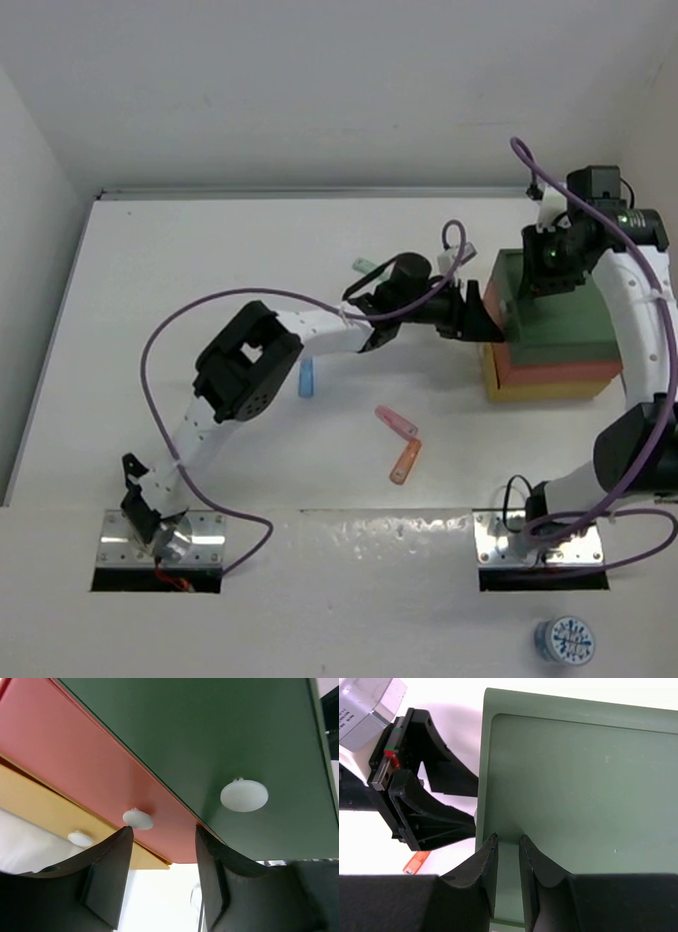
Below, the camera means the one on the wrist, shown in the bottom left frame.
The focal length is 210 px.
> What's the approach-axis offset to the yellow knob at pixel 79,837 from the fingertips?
0.013 meters.
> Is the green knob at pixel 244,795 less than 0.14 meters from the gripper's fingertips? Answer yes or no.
Yes.
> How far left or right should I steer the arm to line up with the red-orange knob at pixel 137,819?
Left: 0.015 meters.
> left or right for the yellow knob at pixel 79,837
Left.
